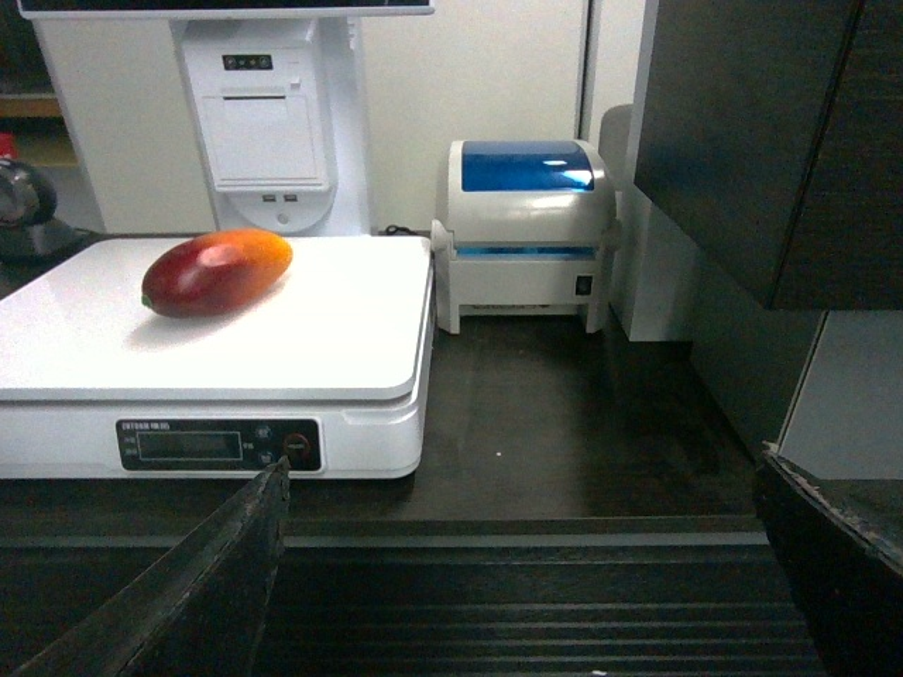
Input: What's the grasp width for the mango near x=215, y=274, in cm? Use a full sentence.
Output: A grasp on the mango near x=215, y=274 requires a jaw opening of about 6.0 centimeters.
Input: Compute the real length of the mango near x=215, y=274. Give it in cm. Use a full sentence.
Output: Physically, the mango near x=215, y=274 is about 10.9 centimeters in length.
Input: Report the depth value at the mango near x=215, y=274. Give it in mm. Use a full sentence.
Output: Along the camera's viewing axis, the mango near x=215, y=274 is 405 millimeters out.
